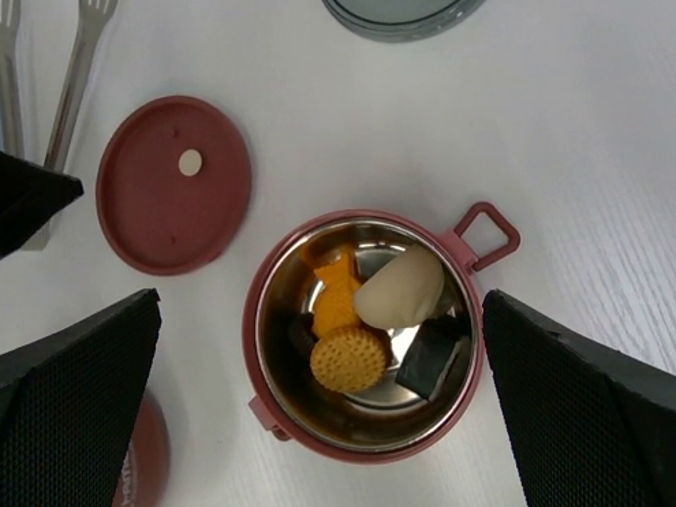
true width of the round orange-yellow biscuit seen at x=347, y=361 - 4.7 cm
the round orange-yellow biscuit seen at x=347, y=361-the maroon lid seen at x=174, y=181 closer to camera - the round orange-yellow biscuit
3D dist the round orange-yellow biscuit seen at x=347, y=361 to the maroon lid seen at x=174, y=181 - 20.6 cm
